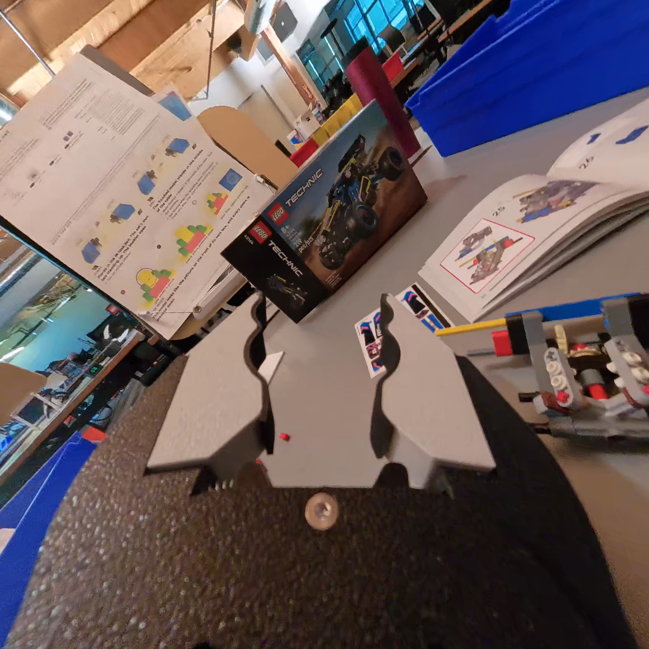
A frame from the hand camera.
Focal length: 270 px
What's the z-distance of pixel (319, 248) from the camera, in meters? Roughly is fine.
0.36 m
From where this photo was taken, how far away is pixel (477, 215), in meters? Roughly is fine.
0.25 m
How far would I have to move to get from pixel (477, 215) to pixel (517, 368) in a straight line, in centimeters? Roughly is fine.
16 cm
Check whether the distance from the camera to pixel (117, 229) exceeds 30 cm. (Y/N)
Y
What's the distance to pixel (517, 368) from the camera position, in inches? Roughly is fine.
6 in
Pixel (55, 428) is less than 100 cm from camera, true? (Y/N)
N
